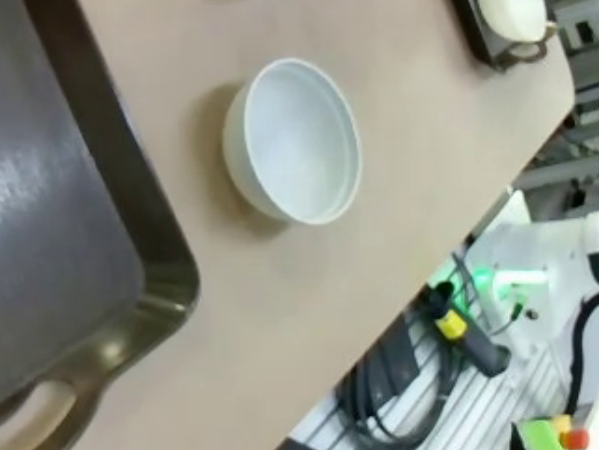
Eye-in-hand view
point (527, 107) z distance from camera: 0.856 meters.
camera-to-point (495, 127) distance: 0.773 meters.
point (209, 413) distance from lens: 0.443 meters.
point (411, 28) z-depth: 0.675 meters.
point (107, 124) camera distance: 0.378 meters.
